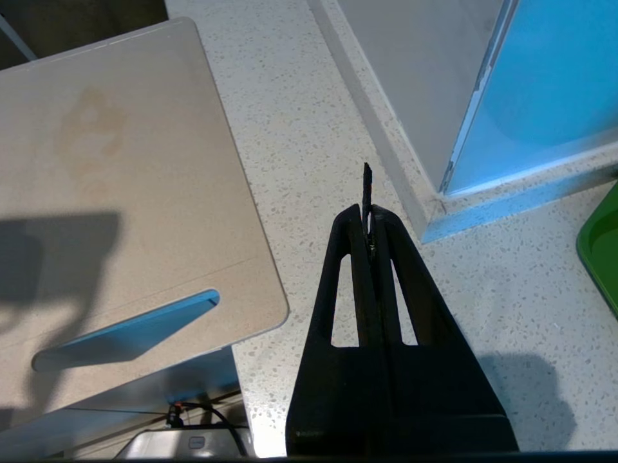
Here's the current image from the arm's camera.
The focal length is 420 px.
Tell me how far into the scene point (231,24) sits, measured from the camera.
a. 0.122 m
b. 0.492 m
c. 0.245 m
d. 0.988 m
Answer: b. 0.492 m
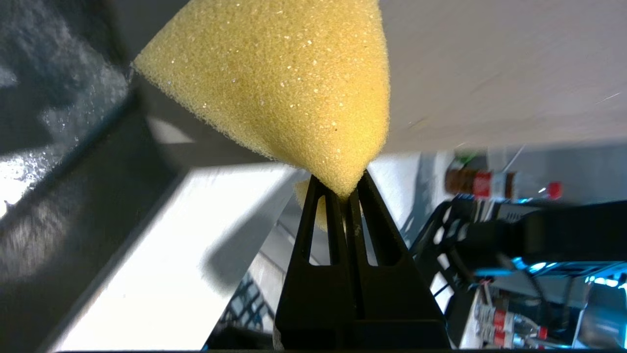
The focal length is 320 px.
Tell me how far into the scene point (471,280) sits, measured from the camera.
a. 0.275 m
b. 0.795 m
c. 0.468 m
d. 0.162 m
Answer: c. 0.468 m
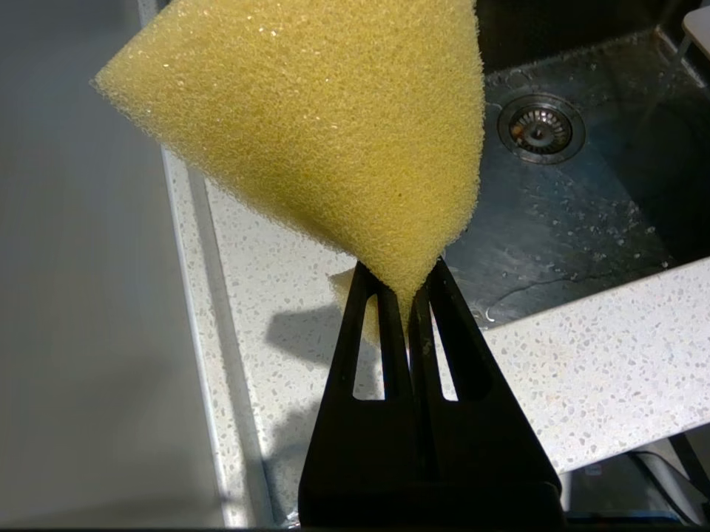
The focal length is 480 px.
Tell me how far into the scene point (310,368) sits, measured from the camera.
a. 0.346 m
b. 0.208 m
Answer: a. 0.346 m
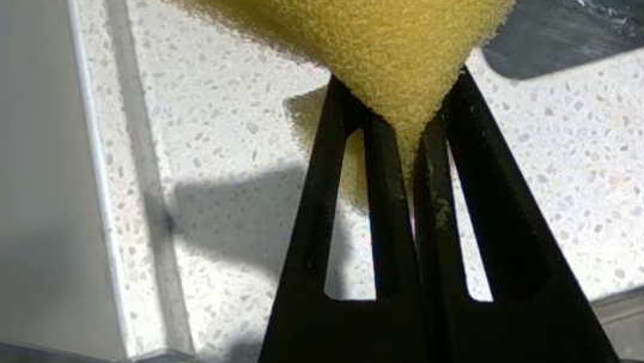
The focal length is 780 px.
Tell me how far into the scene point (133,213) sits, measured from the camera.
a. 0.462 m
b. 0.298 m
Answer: b. 0.298 m
